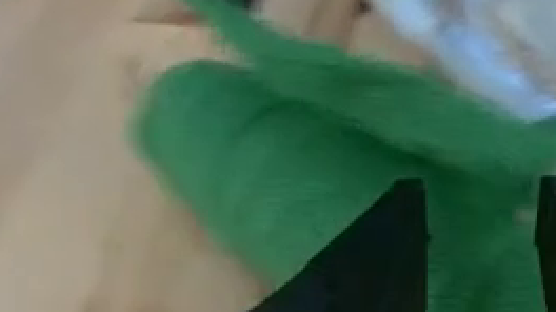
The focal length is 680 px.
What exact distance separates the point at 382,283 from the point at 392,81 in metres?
0.070

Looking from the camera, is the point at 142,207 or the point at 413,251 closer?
the point at 413,251

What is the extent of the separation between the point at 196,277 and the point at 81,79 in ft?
0.269

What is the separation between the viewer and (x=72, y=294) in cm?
18.8

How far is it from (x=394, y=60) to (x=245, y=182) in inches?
2.59

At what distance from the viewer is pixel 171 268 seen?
18.4cm

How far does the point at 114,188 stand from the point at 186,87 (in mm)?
46

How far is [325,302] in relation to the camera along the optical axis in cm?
6.7

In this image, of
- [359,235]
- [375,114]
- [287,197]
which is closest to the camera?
[359,235]

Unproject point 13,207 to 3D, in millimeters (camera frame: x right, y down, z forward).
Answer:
(-72, 14, 207)

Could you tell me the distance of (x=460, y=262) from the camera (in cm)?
14.0

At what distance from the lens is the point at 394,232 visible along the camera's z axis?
82 millimetres

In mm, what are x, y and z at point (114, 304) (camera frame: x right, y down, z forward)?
(-39, 36, 183)

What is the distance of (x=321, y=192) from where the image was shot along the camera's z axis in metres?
0.150

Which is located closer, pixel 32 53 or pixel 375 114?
pixel 375 114

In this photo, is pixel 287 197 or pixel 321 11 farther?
pixel 321 11

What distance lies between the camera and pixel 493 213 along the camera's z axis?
0.137m

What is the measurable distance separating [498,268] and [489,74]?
0.067 metres

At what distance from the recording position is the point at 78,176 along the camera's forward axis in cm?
20.6

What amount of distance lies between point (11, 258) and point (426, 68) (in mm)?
123

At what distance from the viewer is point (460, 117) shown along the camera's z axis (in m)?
0.124

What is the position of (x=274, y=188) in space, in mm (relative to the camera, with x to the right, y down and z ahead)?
(0, 7, 155)

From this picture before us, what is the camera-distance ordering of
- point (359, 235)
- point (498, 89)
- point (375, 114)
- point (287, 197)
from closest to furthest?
point (359, 235) < point (375, 114) < point (287, 197) < point (498, 89)
